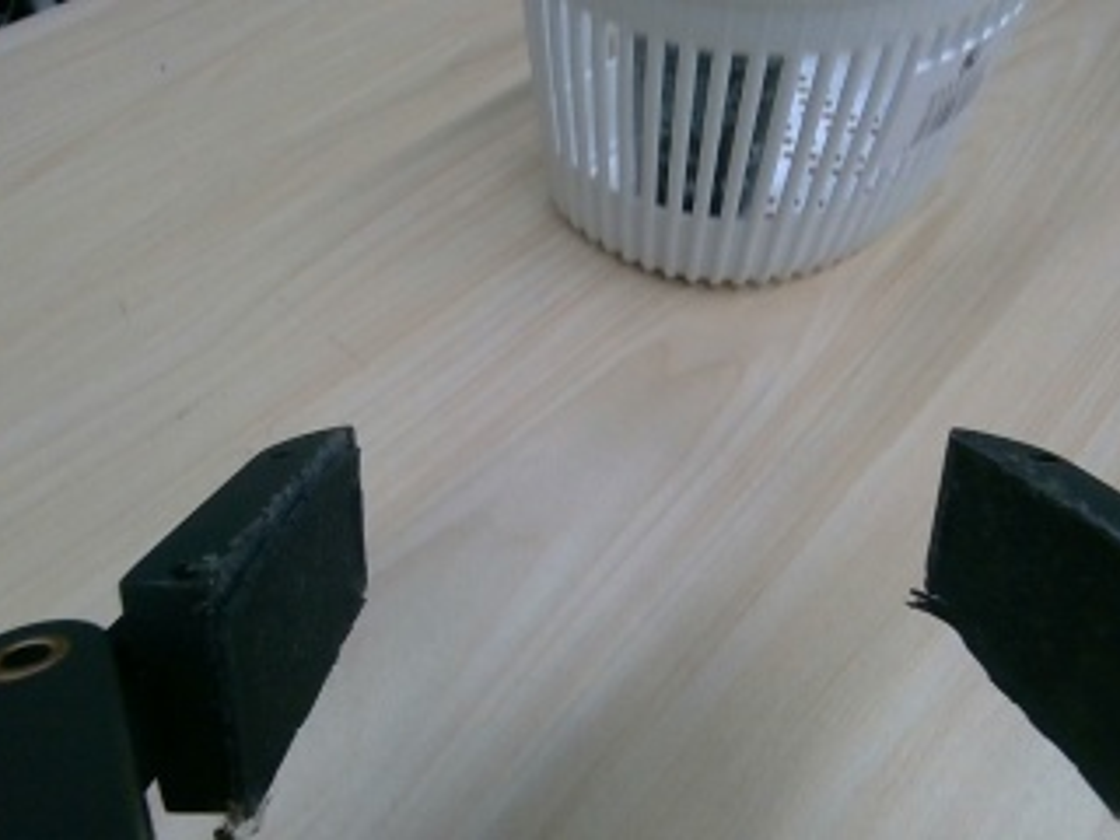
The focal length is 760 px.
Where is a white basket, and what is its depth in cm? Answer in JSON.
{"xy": [754, 117], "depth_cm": 18.7}
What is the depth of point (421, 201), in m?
0.272
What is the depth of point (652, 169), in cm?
21.0
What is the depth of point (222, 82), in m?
0.317
